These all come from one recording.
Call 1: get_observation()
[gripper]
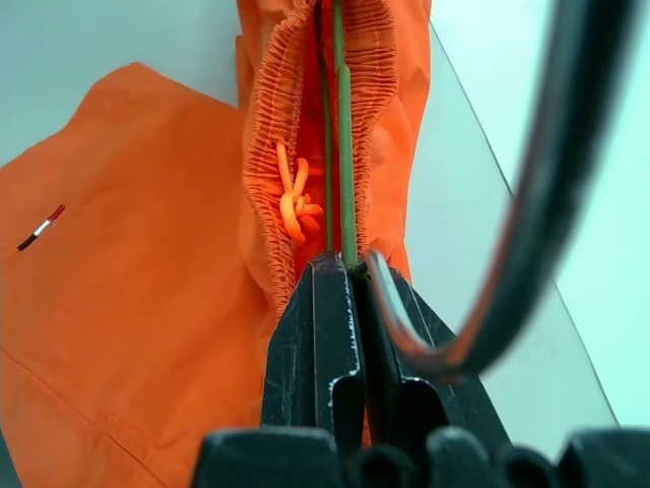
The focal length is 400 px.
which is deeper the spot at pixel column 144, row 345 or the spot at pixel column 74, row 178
the spot at pixel column 74, row 178
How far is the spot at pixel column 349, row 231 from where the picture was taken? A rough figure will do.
10 centimetres
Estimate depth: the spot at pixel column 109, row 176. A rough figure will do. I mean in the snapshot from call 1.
26 centimetres
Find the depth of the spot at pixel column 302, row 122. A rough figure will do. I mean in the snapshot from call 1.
13 centimetres
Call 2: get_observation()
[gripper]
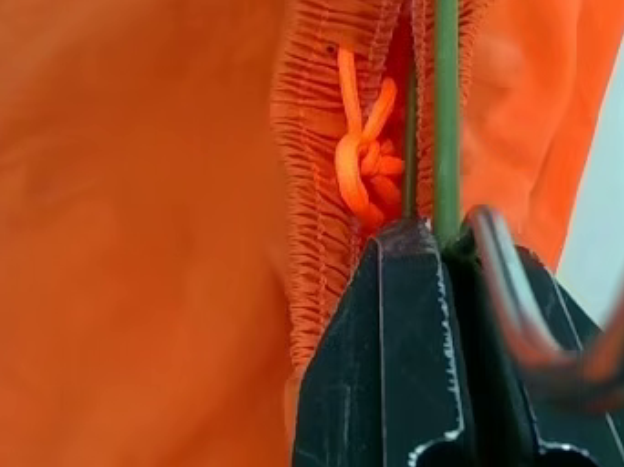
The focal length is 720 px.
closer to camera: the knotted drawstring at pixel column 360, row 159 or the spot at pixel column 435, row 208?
the spot at pixel column 435, row 208
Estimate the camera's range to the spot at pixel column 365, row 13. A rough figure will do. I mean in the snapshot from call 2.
12 centimetres
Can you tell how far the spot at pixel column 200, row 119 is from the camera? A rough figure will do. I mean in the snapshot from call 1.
29 centimetres
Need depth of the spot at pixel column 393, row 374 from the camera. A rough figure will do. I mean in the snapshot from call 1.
6 centimetres
